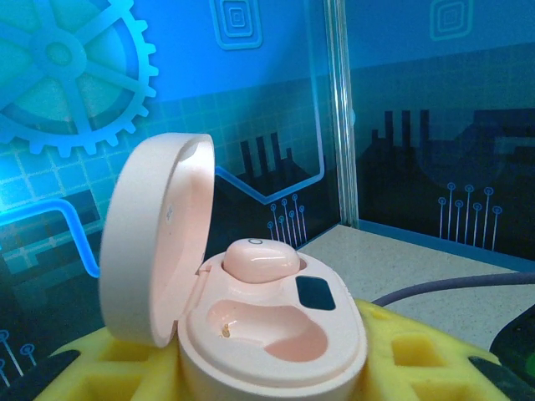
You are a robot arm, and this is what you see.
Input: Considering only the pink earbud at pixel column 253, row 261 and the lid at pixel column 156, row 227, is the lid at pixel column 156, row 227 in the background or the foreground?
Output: the foreground
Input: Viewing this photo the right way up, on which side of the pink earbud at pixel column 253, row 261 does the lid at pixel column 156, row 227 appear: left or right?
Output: left
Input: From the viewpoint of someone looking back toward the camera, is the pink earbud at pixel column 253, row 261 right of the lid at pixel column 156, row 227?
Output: no
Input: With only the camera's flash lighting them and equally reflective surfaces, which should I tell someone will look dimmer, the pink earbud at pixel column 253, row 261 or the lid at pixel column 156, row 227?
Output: the pink earbud
